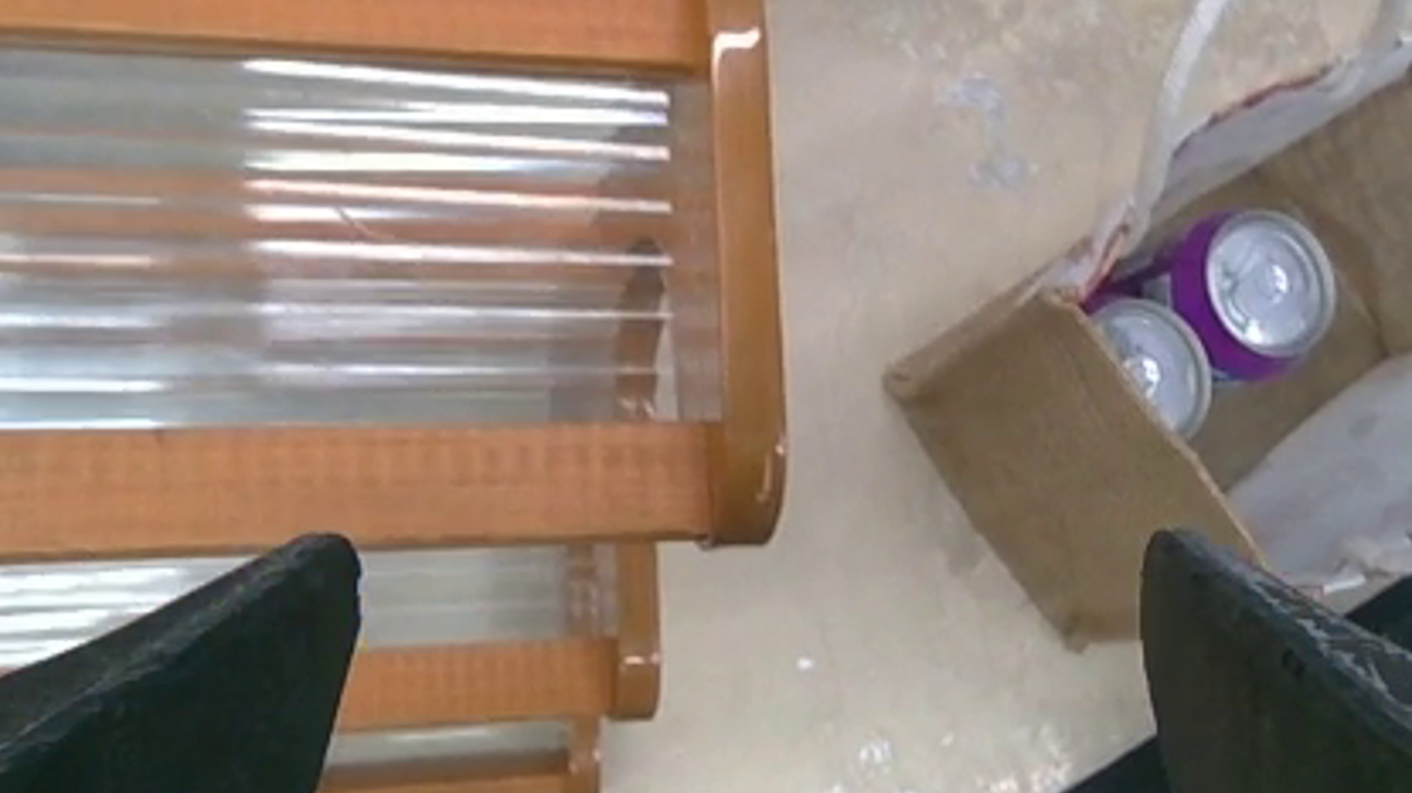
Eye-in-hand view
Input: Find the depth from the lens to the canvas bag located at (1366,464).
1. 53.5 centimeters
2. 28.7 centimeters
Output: 1. 53.5 centimeters
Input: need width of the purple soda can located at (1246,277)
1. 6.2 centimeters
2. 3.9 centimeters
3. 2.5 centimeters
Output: 1. 6.2 centimeters
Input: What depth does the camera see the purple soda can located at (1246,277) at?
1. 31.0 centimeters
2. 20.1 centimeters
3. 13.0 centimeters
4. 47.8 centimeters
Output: 4. 47.8 centimeters
